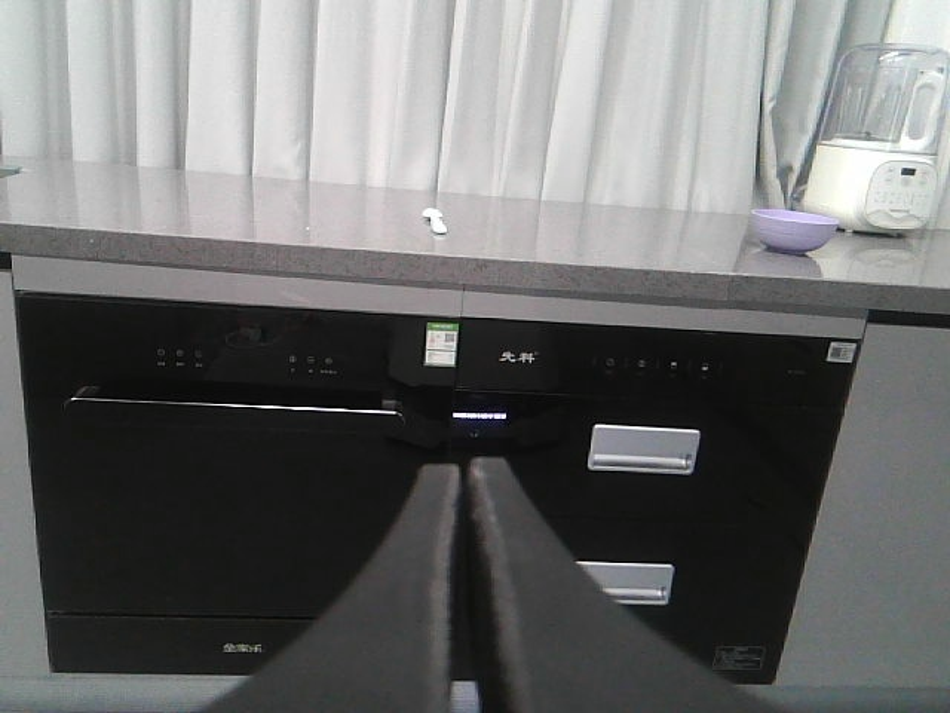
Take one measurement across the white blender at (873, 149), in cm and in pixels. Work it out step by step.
Real span ≈ 37.4 cm
Edge pixels: (866, 231), (884, 45)
Span in the image = √((884 − 866)² + (231 − 45)²) = 187 px
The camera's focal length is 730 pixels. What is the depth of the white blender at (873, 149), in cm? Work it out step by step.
Distance = focal length × real span / span in the image = 730 × 37.4 / 187 = 146.0 cm
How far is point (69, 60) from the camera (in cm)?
147.1
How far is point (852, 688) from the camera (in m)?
1.28
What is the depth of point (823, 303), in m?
1.03
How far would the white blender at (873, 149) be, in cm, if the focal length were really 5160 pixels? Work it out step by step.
Distance = focal length × real span / span in the image = 5160 × 37.4 / 187 = 1032.0 cm
